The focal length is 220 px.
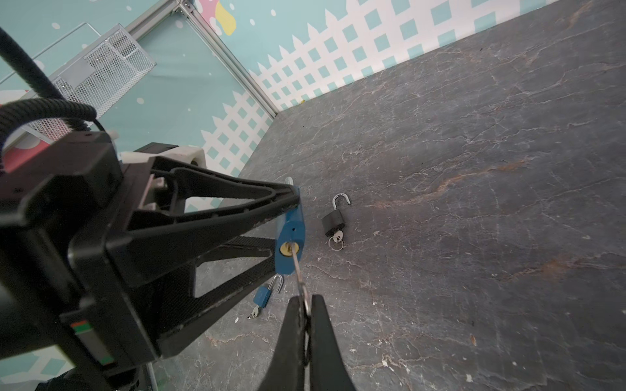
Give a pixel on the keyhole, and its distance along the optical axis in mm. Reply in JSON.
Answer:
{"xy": [289, 248], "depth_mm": 126}

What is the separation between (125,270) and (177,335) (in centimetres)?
4.7

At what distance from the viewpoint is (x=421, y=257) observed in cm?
23.2

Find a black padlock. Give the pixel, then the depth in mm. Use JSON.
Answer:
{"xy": [333, 220], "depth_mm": 323}

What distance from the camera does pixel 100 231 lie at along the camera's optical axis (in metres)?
0.073

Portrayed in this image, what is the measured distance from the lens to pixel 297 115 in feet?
2.213

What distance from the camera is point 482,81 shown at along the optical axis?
0.311 metres

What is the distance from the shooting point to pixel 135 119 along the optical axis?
0.591 m

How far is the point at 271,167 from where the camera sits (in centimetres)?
58.5

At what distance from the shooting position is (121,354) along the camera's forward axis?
3.53 inches

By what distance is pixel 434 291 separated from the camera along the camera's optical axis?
208 mm

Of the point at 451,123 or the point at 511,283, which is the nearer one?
the point at 511,283

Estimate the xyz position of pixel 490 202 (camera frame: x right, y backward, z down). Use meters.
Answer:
(0.185, -0.221, 0.014)

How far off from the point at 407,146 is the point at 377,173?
0.058 metres

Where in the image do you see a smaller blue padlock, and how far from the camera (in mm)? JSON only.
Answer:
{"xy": [262, 294], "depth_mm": 331}

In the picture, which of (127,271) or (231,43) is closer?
(127,271)

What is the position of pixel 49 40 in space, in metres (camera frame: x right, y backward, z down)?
(-0.578, -0.489, -0.307)

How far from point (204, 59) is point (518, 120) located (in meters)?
0.801

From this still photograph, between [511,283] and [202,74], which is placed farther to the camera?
[202,74]

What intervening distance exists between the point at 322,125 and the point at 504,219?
0.401 meters
